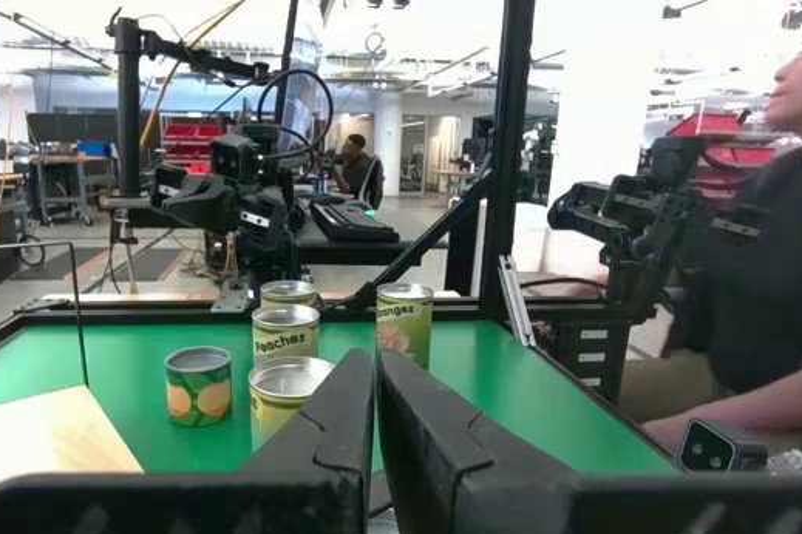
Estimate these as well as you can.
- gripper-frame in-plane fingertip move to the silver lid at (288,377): left by 4.0 cm / down by 13.0 cm
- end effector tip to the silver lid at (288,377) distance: 25.5 cm
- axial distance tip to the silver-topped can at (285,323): 36.5 cm
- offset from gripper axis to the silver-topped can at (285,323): left by 5.6 cm / down by 15.7 cm
